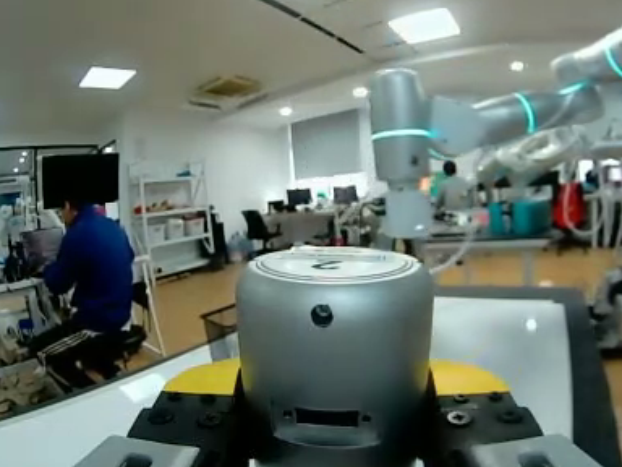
The distance between the lens and pixel column 88, row 75 is two hundred ninety-seven centimetres.
Depth-wise, pixel column 340, row 70 exceeds the probe located at column 334, row 373 by four hundred ten centimetres.
Seen from the camera, pixel column 358, row 146 lies at a depth of five hundred fifty-three centimetres.
By my estimate, pixel column 418, row 148 is fifty-two centimetres from the camera.
Of pixel column 420, row 318 and pixel column 520, row 305, nearest the camera position is pixel column 420, row 318.
From the viewpoint of this photo, pixel column 420, row 221 is fifty-four centimetres away.
